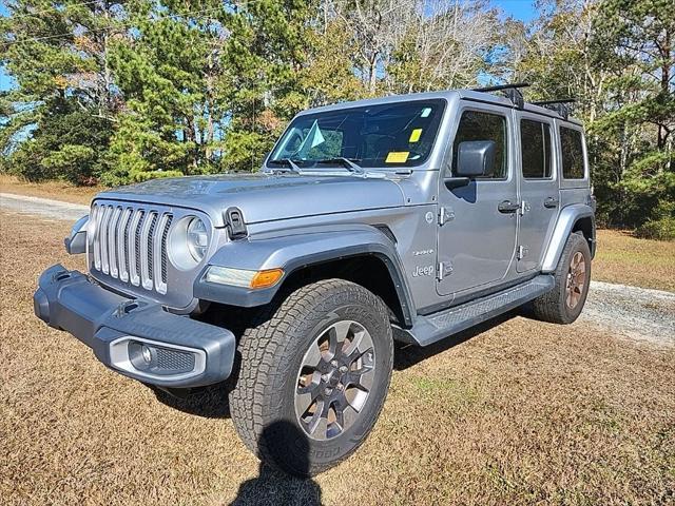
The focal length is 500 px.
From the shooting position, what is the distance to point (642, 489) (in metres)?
2.44

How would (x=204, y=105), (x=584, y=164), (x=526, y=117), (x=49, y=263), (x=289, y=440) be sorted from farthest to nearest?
(x=204, y=105)
(x=49, y=263)
(x=584, y=164)
(x=526, y=117)
(x=289, y=440)

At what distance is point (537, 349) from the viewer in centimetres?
429

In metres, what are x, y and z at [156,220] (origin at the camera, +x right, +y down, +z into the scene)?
(-0.91, -0.16, 2.53)

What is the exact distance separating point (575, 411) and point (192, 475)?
2.32 m

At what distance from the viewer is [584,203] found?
5254 mm

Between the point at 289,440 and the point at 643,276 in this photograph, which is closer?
the point at 289,440

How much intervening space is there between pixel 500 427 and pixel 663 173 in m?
14.3

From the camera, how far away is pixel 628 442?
2.85 meters

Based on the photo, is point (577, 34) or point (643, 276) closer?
point (643, 276)

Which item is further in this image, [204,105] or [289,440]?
[204,105]

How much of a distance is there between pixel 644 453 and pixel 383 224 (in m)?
1.89

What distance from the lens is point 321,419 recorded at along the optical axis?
8.37 ft

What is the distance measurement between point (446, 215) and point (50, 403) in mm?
2729

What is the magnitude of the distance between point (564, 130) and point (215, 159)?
50.8 ft

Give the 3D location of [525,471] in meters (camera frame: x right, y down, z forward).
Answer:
(0.95, 1.11, 2.55)

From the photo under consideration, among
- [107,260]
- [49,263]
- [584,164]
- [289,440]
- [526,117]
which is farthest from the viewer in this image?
[49,263]

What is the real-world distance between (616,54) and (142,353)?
18.5 metres

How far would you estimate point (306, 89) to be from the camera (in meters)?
17.1

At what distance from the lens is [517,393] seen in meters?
3.41

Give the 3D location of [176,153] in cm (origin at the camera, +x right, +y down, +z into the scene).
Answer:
(-569, -353, 1786)

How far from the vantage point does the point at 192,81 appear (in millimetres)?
17094

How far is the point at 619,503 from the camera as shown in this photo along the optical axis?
2346 millimetres
